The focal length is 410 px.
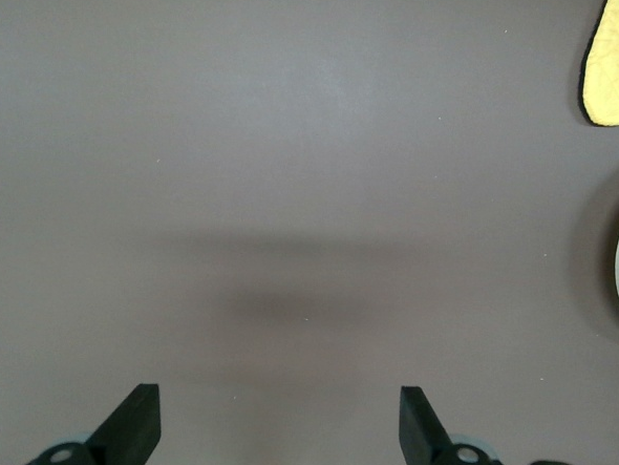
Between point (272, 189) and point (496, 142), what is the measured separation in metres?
0.300

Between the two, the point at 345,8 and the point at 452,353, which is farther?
the point at 452,353

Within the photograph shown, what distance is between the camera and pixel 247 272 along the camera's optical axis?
1.836 ft

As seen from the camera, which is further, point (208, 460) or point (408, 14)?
point (208, 460)

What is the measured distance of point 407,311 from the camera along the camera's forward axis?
0.573 meters

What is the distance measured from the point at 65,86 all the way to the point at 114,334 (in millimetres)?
339

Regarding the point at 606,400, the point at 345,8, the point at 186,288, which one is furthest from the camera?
the point at 606,400

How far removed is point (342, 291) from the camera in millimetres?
566

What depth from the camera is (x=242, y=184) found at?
1.764 ft

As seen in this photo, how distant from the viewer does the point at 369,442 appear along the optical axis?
0.612 metres

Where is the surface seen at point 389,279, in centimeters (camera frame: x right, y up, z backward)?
(11.1, -6.6, -56.4)

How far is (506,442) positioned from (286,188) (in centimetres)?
51.1

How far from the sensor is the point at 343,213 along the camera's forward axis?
0.546 metres

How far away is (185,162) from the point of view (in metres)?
0.533

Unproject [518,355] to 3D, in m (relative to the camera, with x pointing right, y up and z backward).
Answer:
(0.306, -0.180, -0.588)

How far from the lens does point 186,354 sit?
58.3 cm

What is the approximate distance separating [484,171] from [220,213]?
0.354m

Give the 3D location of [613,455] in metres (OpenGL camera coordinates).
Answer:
(0.469, -0.344, -0.619)

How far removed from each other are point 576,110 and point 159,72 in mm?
535

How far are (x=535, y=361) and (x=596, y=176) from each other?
0.895ft

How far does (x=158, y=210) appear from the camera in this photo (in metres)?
0.544

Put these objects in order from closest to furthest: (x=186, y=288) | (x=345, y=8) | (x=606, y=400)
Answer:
(x=345, y=8), (x=186, y=288), (x=606, y=400)

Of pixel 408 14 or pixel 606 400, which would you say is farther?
pixel 606 400
